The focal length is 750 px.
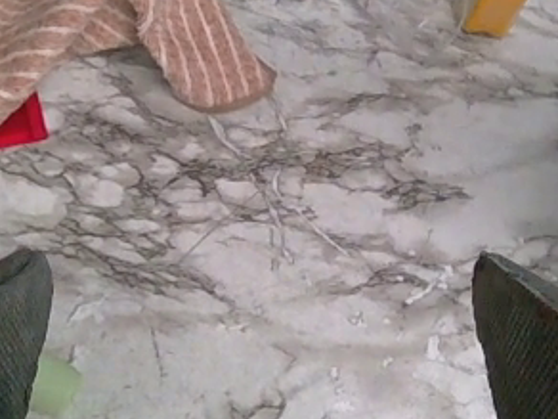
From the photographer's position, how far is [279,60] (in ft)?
1.883

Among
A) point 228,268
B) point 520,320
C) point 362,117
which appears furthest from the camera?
point 362,117

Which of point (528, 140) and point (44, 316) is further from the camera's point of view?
point (528, 140)

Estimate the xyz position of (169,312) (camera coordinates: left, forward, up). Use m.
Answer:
(0.062, 0.422, -0.058)

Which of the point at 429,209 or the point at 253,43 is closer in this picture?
the point at 429,209

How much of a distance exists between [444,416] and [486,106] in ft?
0.897

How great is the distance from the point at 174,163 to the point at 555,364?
0.396 meters

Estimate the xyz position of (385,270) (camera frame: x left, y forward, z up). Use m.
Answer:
(-0.067, 0.475, -0.038)

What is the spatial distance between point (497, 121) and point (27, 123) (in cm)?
35.4

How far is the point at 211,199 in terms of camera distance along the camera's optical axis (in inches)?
18.77

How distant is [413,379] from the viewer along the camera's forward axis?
43.3 centimetres

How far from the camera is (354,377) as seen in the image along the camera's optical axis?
425 mm

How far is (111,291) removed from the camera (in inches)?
16.60

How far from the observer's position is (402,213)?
50.8cm

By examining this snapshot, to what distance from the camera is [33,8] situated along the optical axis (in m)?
0.454

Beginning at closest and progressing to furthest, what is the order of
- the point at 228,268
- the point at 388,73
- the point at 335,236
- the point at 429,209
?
the point at 228,268 → the point at 335,236 → the point at 429,209 → the point at 388,73

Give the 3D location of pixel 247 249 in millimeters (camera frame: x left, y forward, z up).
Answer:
(19, 461, -24)

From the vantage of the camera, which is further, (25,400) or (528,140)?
(528,140)

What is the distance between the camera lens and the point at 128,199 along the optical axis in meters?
0.462

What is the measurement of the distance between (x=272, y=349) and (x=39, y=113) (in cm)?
21.6

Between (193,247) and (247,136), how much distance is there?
4.04 inches

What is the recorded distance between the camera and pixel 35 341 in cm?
14.0

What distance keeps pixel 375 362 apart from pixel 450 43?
12.63 inches
